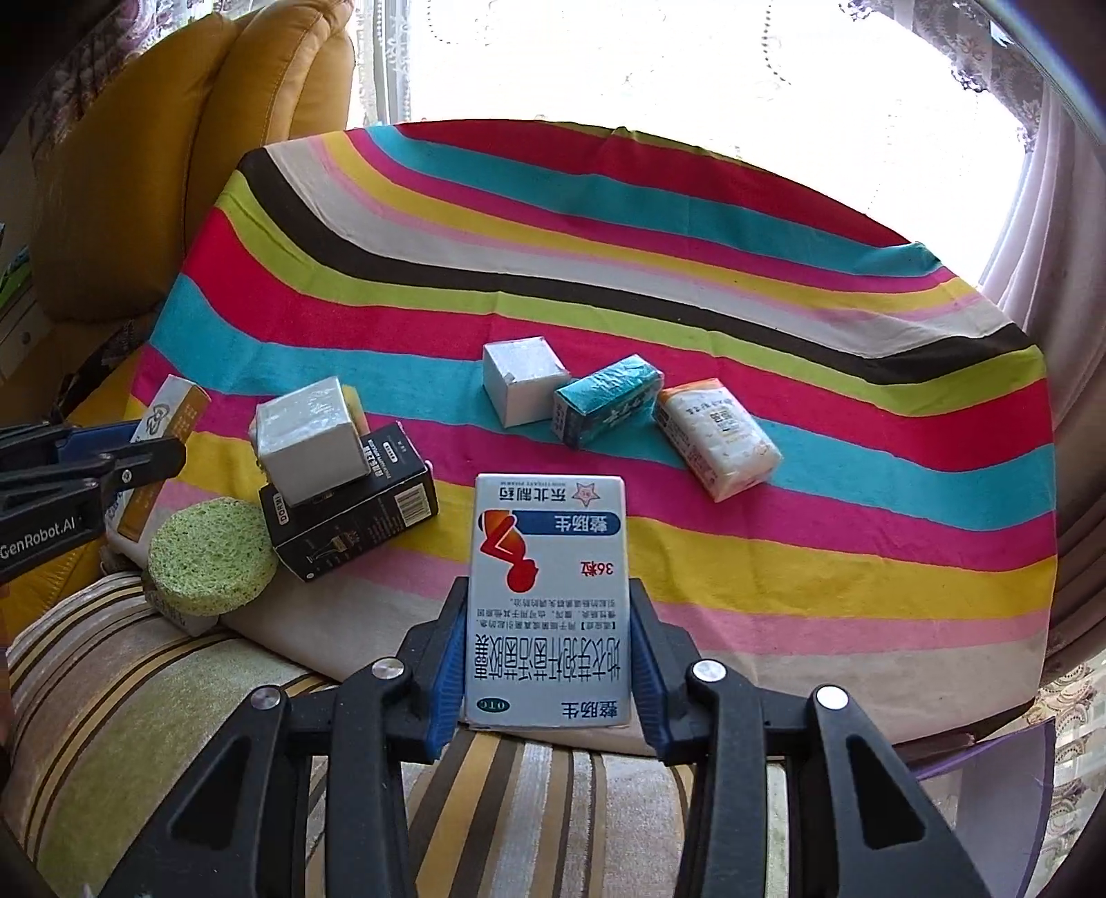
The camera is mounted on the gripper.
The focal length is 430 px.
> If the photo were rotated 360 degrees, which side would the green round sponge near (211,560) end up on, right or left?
left
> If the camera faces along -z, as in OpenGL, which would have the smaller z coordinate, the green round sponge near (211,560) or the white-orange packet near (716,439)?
the white-orange packet
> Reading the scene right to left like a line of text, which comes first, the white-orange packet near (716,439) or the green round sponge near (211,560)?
the white-orange packet
